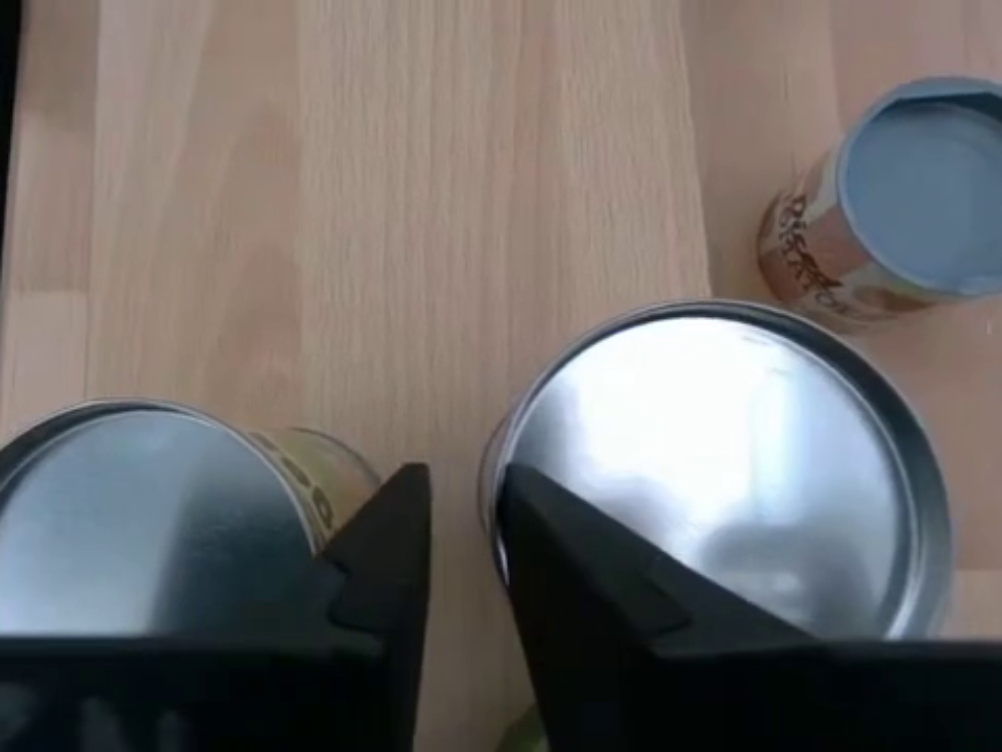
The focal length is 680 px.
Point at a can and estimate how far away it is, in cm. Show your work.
Pixel: (925, 218)
Endpoints: (887, 95), (944, 300)
Size in pixels = √((944 - 887)² + (300 - 95)²) = 213 px
Real size ≈ 6.1 cm
Distance = focal length × real size / size in pixels = 680 × 6.1 / 213 = 19.5 cm
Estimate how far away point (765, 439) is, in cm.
12.1
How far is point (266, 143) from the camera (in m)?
0.218
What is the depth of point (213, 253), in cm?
21.4
